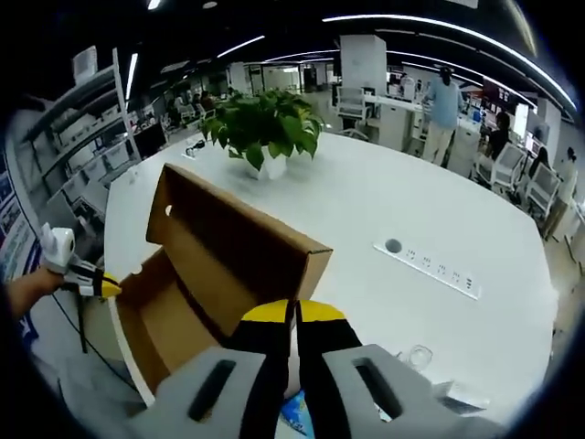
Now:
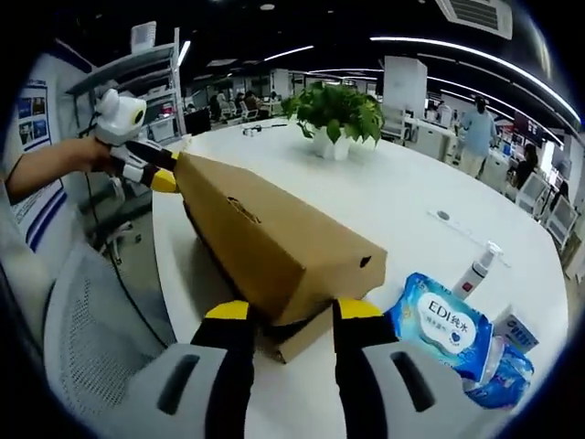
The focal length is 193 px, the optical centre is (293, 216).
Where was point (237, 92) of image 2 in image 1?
[194, 93]
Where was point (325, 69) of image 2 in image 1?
[281, 56]
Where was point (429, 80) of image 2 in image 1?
[389, 54]
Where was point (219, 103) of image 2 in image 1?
[177, 108]
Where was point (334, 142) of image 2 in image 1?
[257, 166]
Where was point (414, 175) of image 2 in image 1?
[363, 183]
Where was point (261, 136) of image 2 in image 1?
[202, 156]
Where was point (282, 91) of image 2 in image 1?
[240, 84]
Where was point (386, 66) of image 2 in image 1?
[342, 46]
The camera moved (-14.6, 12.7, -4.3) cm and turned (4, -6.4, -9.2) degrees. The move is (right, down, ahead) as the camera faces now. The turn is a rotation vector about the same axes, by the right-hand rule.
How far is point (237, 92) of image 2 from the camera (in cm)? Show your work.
Match in image 1: (194, 93)
Lens distortion: too large to triangulate
Depth: about 537.0 cm
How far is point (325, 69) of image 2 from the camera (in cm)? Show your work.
Match in image 1: (281, 56)
Lens distortion: too large to triangulate
Depth: about 489.7 cm
